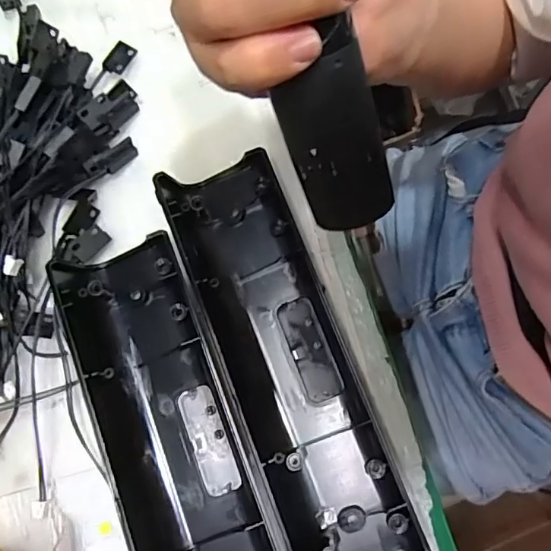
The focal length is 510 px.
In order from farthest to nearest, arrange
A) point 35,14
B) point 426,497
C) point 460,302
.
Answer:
point 460,302, point 35,14, point 426,497

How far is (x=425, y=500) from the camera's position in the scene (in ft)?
0.929

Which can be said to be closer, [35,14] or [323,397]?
[323,397]

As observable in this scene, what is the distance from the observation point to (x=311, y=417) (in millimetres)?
289

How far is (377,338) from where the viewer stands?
30.8 cm

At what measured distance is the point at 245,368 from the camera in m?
0.382

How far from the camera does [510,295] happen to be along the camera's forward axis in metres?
0.381

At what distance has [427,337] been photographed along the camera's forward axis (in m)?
0.473

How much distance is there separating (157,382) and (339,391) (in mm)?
107

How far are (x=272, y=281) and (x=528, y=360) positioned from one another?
22.6cm

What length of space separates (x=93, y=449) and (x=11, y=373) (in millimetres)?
68

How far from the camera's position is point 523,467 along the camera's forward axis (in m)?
0.456

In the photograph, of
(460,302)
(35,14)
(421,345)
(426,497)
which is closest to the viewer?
(426,497)

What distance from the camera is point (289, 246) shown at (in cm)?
31.0

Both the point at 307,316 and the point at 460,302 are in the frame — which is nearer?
the point at 307,316

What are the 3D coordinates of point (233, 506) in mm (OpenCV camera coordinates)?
(-23, 129, 279)

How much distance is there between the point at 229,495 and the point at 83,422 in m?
0.095

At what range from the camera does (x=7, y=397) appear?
0.982 feet

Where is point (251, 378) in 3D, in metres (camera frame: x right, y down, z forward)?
(-0.017, 0.079, 0.381)

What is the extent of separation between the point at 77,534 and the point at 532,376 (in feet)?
1.119

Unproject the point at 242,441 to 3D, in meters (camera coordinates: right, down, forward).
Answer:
(-0.018, 0.090, 0.271)

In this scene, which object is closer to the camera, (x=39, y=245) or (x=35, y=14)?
(x=39, y=245)

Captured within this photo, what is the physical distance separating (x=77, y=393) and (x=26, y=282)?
0.246ft
